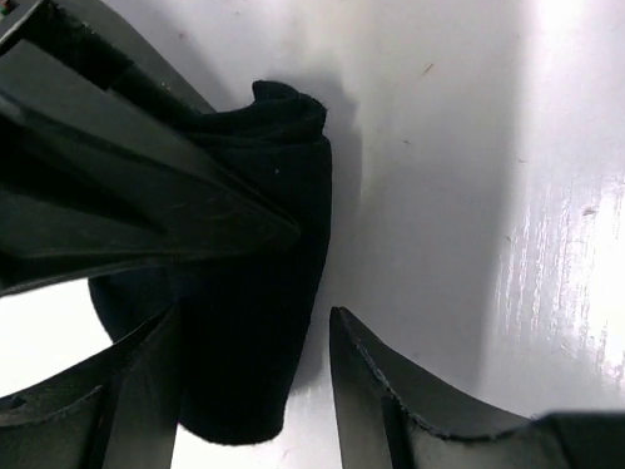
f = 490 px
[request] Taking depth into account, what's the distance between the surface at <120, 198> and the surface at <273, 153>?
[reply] 4.0 centimetres.
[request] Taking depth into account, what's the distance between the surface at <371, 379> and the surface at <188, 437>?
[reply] 12.7 centimetres.
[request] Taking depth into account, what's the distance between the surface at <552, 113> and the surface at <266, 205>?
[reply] 7.6 centimetres.
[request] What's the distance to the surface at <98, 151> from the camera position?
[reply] 9.8 centimetres.
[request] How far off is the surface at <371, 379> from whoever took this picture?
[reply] 8.9 centimetres.
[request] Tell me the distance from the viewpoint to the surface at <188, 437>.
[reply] 18.8 centimetres.
